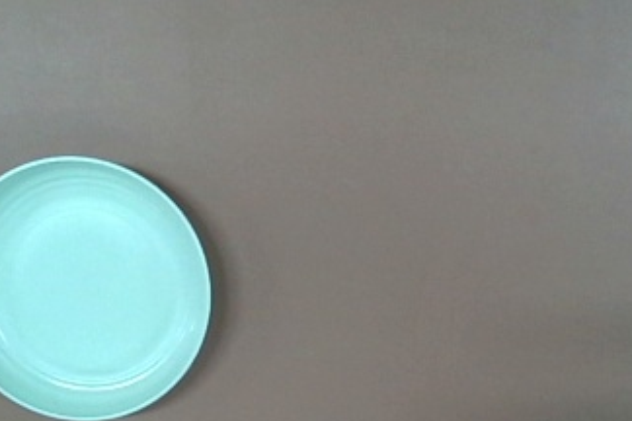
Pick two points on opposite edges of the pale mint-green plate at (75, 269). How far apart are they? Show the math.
True span ≈ 19.9 cm
Edge pixels: (77, 156), (77, 420)
Span in pixels = 420 - 156 = 264 px
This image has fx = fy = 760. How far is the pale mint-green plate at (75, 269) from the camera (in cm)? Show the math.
Distance = focal length × true span / span in pixels = 760 × 19.9 / 264 = 57.3 cm
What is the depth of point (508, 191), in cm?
55.8
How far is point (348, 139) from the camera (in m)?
0.56
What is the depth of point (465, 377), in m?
0.58
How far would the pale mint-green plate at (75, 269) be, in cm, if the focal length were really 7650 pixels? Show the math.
Distance = focal length × true span / span in pixels = 7650 × 19.9 / 264 = 576.6 cm
